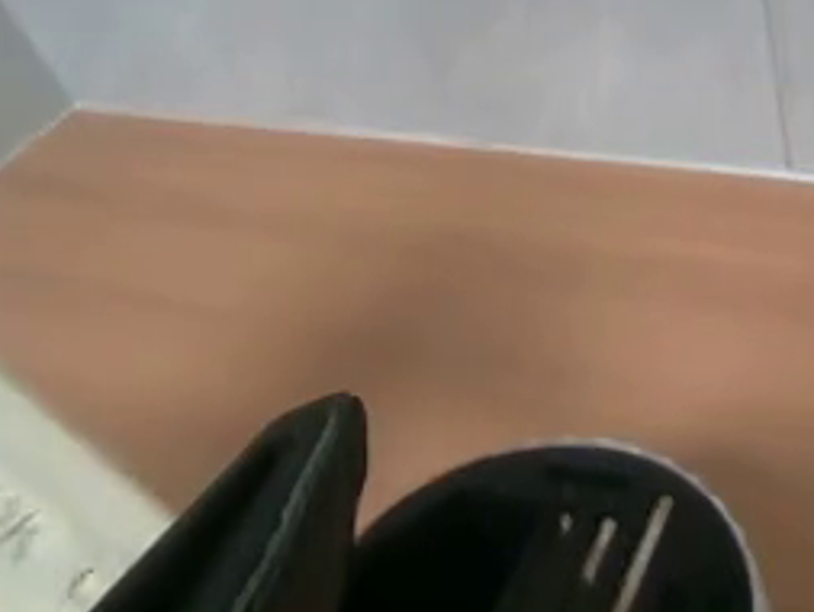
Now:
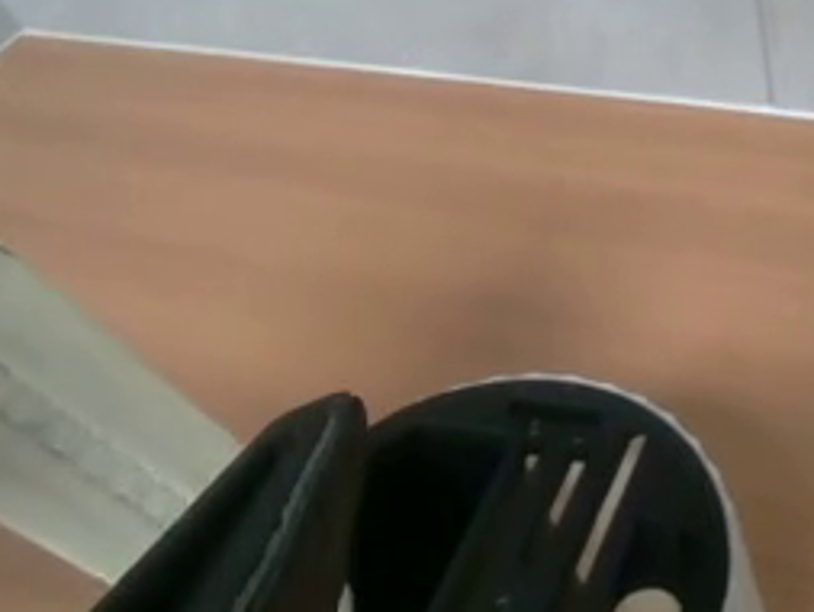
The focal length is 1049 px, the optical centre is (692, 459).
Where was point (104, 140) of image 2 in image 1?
[150, 205]
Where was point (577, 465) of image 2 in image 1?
[608, 526]
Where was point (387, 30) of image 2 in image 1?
[421, 100]
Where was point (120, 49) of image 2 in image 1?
[165, 119]
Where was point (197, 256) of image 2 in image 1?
[238, 316]
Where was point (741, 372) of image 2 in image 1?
[762, 427]
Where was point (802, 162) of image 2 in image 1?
out of view
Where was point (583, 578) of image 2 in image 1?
out of view
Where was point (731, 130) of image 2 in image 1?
[751, 193]
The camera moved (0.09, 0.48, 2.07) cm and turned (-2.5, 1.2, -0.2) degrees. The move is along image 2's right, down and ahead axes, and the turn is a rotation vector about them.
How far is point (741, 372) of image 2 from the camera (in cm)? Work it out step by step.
In image 1: (762, 427)
Lens distortion: small
Corrected for the turn = (762, 427) rotated by (2.5, -1.2, 0.2) degrees = (740, 381)
Parallax in y = 381 - 372 = 9 px, too small to triangulate
Depth ≈ 62.3 cm
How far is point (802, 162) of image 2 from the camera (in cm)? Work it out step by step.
In image 1: out of view, so can't triangulate
Depth ≈ 68.9 cm
